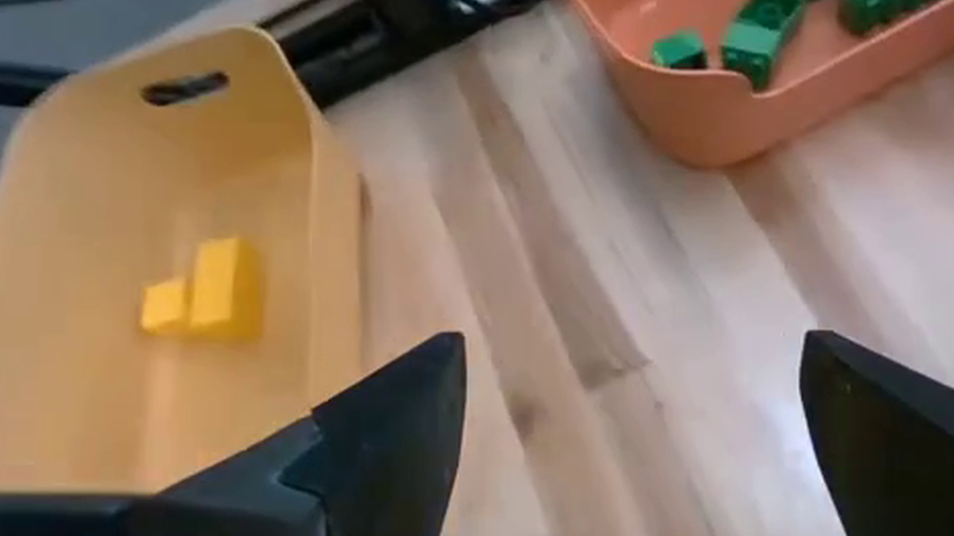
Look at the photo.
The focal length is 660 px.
Does dragging the yellow block located at (227, 265) rightward take it away from the middle of the image?
no
Suppose you trimmed away the left half of the picture. Would most of the yellow block located at (227, 265) remain?
no
